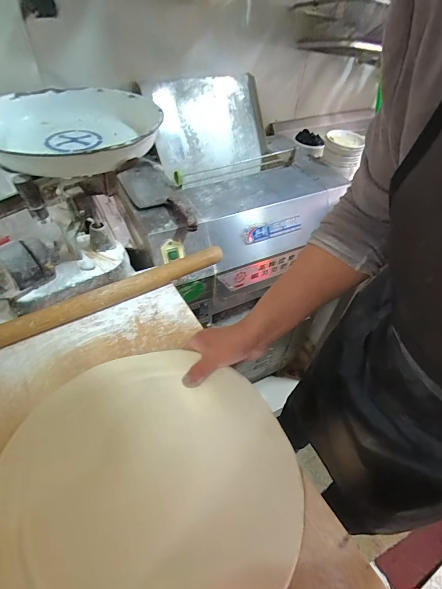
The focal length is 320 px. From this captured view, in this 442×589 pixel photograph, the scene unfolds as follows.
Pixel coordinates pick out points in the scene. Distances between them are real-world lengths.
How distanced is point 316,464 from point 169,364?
1008 mm

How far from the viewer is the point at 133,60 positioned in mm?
917

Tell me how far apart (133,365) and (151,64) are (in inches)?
34.02

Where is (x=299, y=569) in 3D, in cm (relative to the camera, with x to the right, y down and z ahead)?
(8.8, 31.2, 32.5)

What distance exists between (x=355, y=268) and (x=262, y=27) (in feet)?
2.938

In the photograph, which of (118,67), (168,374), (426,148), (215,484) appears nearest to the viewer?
(426,148)

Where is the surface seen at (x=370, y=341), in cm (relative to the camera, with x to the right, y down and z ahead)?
(20.4, 6.9, 43.6)

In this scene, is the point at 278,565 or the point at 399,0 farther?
the point at 278,565

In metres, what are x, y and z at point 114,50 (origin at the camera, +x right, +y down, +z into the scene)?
(-0.250, -0.560, 0.848)

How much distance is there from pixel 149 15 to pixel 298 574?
1.096 m

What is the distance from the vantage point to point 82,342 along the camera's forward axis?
0.539m

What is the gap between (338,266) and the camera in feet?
1.395

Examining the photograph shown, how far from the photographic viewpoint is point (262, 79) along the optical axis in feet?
3.380

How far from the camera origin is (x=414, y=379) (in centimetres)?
39.5

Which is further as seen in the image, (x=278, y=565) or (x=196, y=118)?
(x=196, y=118)

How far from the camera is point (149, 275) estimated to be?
618mm

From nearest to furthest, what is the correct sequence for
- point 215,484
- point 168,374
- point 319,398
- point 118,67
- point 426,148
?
point 426,148 → point 215,484 → point 168,374 → point 319,398 → point 118,67

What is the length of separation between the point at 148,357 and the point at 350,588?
1.288ft

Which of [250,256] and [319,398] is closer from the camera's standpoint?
[319,398]

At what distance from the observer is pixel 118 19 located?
77.5 centimetres

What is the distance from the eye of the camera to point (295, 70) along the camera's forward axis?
107.3 centimetres

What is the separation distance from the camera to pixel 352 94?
1235mm

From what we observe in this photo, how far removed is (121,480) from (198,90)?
3.172 feet
